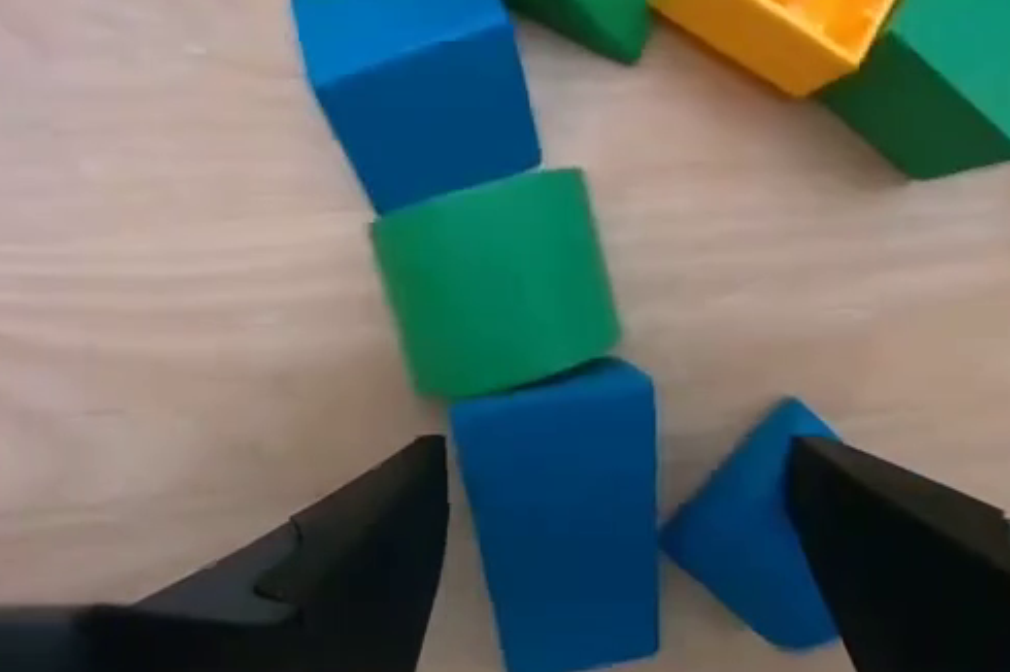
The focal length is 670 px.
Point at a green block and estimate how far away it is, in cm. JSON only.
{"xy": [495, 281], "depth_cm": 10.0}
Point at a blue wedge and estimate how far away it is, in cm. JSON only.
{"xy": [749, 549], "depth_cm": 11.7}
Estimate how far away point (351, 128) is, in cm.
9.9
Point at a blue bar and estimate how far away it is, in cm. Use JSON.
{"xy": [557, 516], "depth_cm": 10.6}
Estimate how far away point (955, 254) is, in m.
0.127
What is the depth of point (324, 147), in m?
0.113
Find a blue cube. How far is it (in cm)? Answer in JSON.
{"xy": [415, 79], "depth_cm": 9.6}
